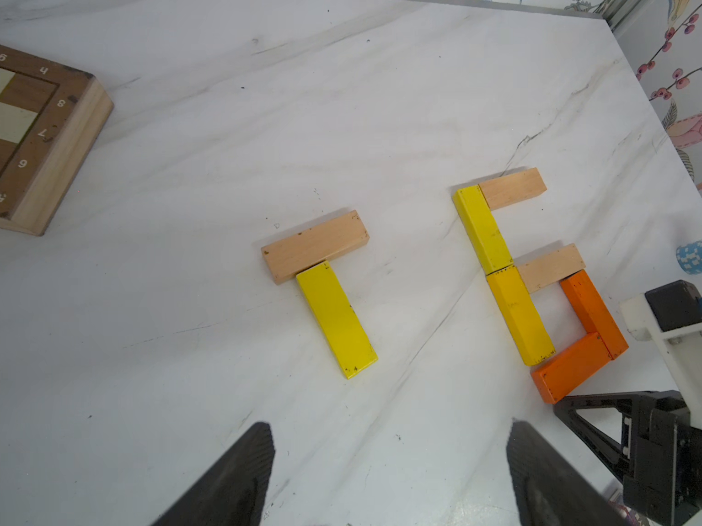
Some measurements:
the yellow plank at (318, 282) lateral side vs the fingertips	left
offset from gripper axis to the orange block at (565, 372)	0.166 m right and 0.129 m down
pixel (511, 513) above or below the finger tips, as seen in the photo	below
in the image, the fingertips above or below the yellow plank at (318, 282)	below
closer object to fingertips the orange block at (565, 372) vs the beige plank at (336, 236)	the beige plank
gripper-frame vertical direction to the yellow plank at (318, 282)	down
